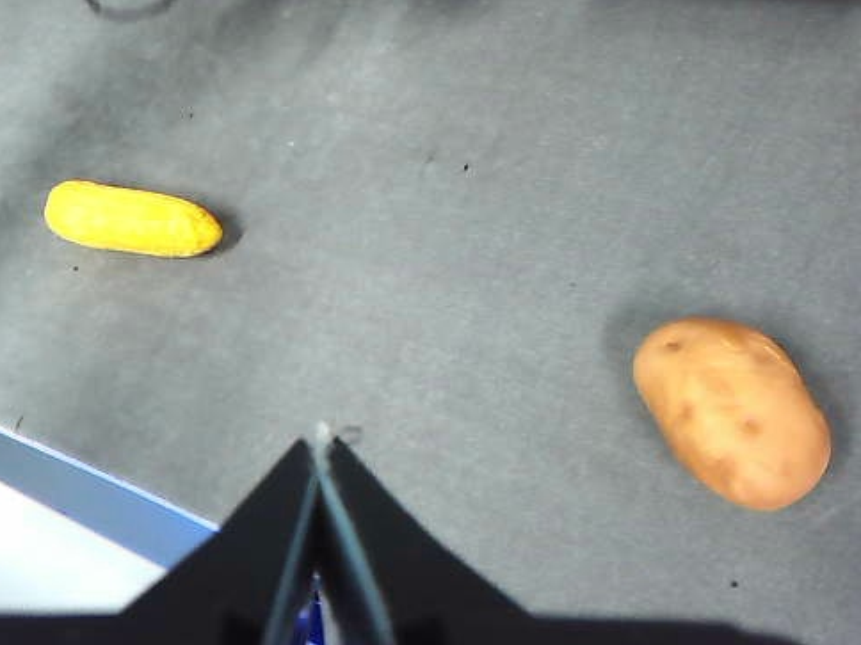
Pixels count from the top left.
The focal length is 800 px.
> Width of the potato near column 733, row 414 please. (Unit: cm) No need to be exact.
6 cm
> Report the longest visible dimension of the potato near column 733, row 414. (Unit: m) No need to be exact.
0.09 m
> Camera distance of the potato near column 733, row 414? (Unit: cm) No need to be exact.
34 cm
